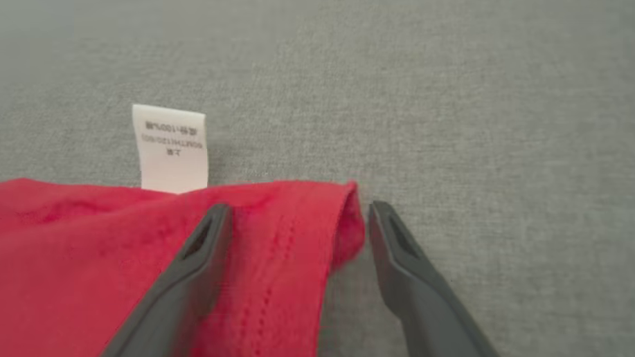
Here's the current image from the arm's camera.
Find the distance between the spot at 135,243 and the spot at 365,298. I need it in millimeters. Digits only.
75
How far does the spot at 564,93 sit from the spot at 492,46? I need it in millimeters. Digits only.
33
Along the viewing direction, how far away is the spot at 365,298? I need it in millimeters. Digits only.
95
